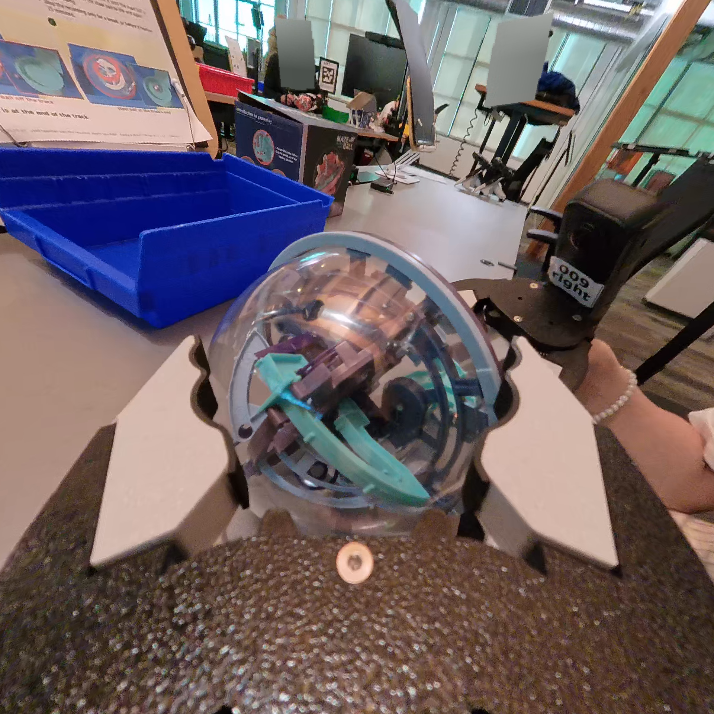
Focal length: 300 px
1. Could you check which is nearer to the camera, the desk near (77, 367) or point (590, 240)?
point (590, 240)
2. point (215, 635) vs point (170, 68), which is further away
point (170, 68)
3. Which one's nearer, point (99, 198) or point (633, 451)?
point (633, 451)
4. Straight-line distance, point (633, 451) to the desk near (77, 367) (millimeters)? Just the number.
508
5. Distance from camera: which is greater, point (464, 345) or point (259, 499)?
point (259, 499)
6. how far is point (259, 499) from point (464, 345) in real life
Use millimeters. Just the number.
148
7. How far is point (590, 240) from point (215, 635) (millimeters)? Just the number.
234
